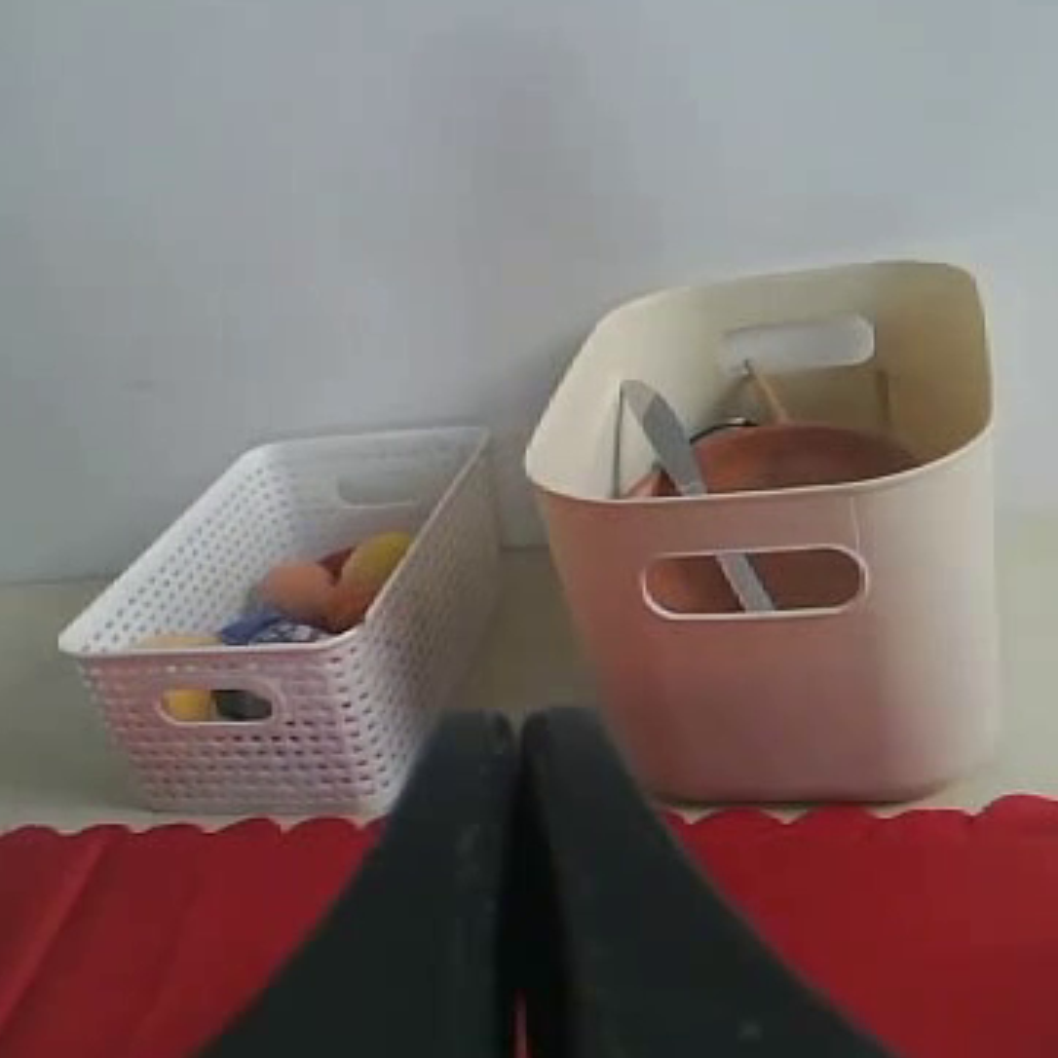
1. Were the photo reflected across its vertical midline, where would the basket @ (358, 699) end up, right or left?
right
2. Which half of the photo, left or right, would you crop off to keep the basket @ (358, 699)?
right
